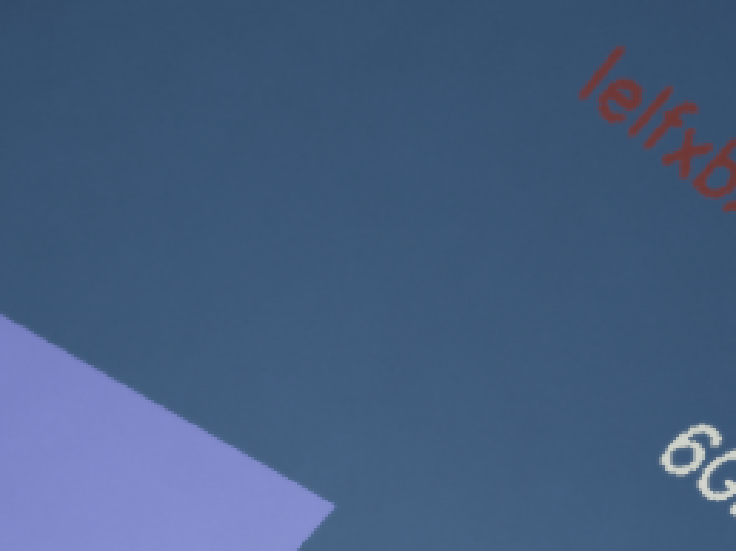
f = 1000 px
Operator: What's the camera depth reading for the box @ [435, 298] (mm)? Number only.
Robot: 135
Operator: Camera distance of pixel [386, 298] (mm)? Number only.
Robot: 135
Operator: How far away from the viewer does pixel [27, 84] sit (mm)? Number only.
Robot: 122
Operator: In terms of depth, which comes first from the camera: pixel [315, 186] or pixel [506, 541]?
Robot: pixel [315, 186]
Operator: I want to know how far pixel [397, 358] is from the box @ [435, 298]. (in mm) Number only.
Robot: 10
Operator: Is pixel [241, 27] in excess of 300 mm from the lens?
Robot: no
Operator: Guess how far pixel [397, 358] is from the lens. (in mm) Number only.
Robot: 139
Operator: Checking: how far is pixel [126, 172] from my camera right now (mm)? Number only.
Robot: 127
